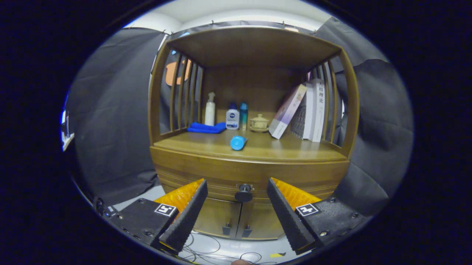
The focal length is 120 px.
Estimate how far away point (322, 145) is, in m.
0.34
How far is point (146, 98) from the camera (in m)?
0.77
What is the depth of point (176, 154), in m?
0.26
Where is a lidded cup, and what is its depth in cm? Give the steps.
Location: (259, 122)
Edges: (250, 122), (268, 123)
Size in the image = sqrt((268 - 250)^2 + (123 - 122)^2) = 18 px
Actual size ≈ 7.8 cm
Distance = focal length * actual size / size in the image = 120 * 7.8 / 18 = 52.0 cm
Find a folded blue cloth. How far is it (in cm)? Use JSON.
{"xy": [206, 127], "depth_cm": 45.7}
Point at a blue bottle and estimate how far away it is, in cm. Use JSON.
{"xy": [238, 142], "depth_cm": 27.0}
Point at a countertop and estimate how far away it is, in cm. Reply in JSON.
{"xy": [295, 147], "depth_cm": 31.7}
